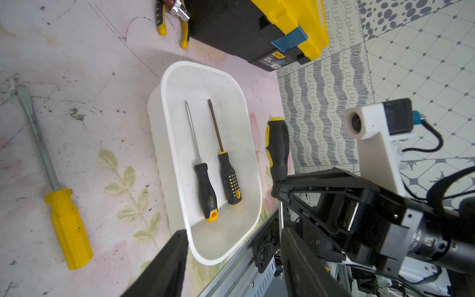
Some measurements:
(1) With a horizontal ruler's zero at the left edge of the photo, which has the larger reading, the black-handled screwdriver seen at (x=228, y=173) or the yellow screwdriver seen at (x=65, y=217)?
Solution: the black-handled screwdriver
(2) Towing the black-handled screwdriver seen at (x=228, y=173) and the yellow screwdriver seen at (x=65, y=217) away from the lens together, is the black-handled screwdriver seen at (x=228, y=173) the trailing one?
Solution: no
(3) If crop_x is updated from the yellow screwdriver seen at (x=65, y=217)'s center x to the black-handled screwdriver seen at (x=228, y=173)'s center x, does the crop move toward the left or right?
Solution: right
